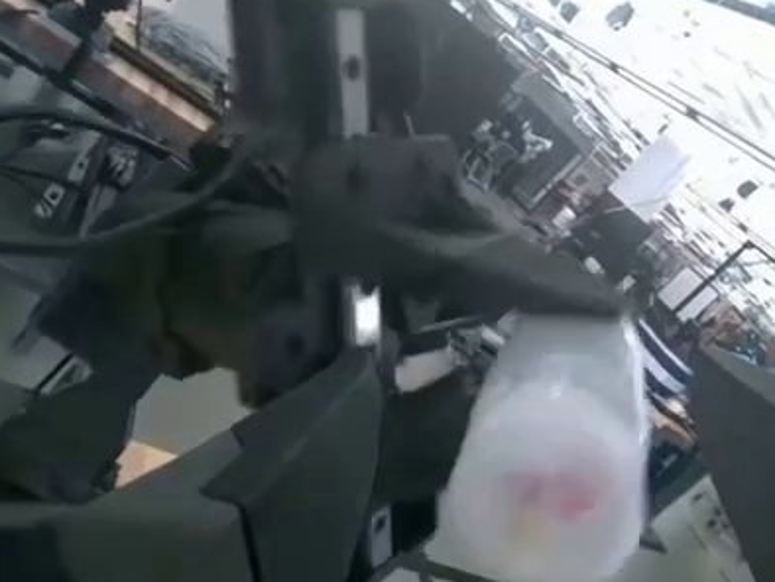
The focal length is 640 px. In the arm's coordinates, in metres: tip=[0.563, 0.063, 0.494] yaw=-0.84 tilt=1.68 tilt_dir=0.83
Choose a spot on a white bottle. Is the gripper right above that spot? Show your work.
White bottle: at (541, 500)
Spot straight below the gripper: (517, 403)
Offset right in the picture: about 0.011 m
Offset up in the picture: about -0.010 m
Picture right, in the arm's axes = (cos(yaw), sin(yaw)) = (cos(-0.84), sin(-0.84)) = (0.667, -0.745)
Picture up, in the arm's axes = (-sin(yaw), cos(yaw)) = (0.745, 0.667)
Move = offset right * picture right + offset up * picture up = 0.011 * (0.667, -0.745) + (-0.010) * (0.745, 0.667) = (0.000, -0.015) m
Goal = tip + move = (0.563, 0.063) + (0.000, -0.015) = (0.563, 0.048) m
Distance to move = sqrt(0.000^2 + (-0.015)^2) = 0.015 m
Lined up (within 0.02 m)? 0.015 < 0.02, so yes
